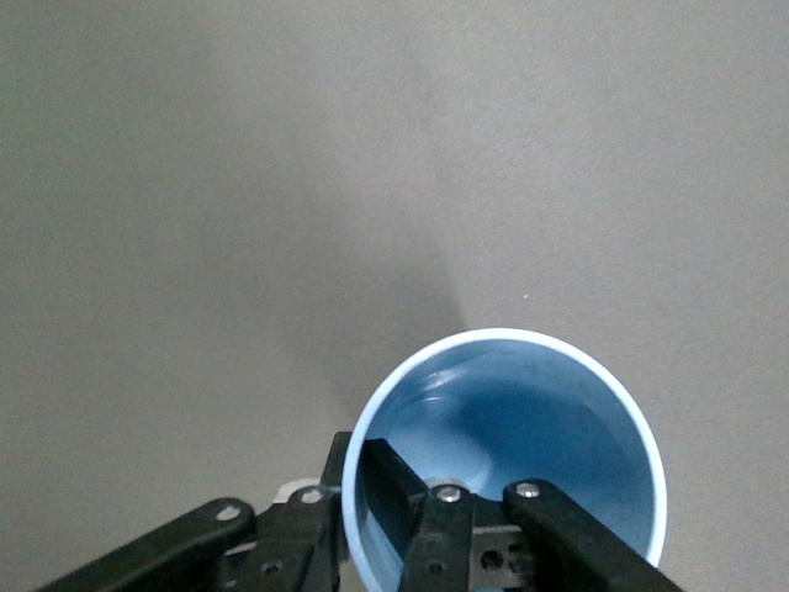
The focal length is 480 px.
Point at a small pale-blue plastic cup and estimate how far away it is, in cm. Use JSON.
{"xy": [491, 407], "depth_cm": 20.6}
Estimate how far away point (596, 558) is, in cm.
8.9
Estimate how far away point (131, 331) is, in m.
0.254
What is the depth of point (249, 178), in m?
0.260
